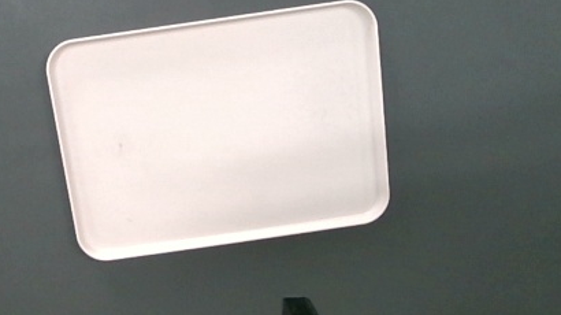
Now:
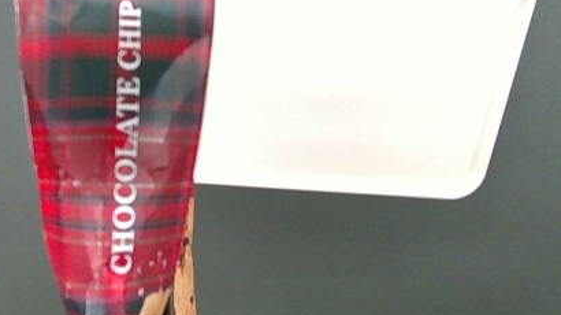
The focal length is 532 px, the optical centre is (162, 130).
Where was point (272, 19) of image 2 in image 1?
[143, 97]
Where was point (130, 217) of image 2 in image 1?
out of view
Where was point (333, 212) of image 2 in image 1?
[255, 265]
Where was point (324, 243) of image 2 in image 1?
[256, 297]
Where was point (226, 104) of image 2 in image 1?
[123, 183]
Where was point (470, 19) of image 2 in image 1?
[324, 57]
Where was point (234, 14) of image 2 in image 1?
[107, 100]
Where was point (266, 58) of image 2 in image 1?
[147, 132]
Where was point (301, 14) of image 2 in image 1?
[168, 86]
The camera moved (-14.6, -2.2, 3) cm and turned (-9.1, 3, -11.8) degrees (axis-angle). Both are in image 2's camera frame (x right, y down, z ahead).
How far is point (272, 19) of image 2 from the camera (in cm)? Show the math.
Same point in image 1: (143, 97)
Lens distortion: small
With the camera's turn undone = (143, 97) rotated by (9.1, -3, 11.8) degrees = (131, 5)
Shift in x = 131 - 272 = -141 px
Pixels from centre = 131 - 162 = -31 px
Depth = (focal length × move right - pixels from centre × move ahead) / shift = (532 × (-14.6) - (-31) × 3) / (-141) = (-7767.2 - (-93)) / (-141) = -7674.2 / (-141) = 54.4 cm
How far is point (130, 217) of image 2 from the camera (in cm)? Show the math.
Same point in image 1: out of view, so can't triangulate
Depth by eye ≈ 9.8 cm
